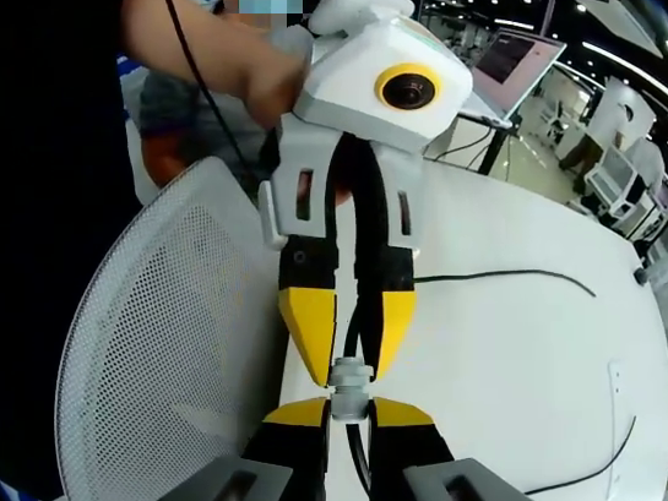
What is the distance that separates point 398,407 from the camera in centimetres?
8.6

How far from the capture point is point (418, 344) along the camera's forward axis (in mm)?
274

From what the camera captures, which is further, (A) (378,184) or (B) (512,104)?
(B) (512,104)

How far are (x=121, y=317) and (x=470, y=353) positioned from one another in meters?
0.368

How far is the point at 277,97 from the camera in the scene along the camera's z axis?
0.479 feet

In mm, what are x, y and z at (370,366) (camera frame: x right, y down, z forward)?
(17, 54, 112)

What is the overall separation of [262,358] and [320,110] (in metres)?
0.260

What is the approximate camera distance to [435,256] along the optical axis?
35.6cm

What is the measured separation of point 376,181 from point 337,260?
2.01 inches

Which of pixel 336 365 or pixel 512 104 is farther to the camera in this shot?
pixel 512 104

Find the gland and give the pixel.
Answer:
[352, 390]

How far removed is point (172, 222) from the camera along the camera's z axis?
0.203 m

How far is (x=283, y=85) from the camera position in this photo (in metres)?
0.145

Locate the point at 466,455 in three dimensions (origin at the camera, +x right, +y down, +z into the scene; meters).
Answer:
(0.146, 0.221, 0.190)

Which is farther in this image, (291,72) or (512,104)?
(512,104)

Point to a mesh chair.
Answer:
(170, 375)

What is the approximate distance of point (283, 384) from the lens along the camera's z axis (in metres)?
0.240

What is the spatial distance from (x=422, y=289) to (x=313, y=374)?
0.806 feet

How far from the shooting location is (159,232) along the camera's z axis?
0.633ft
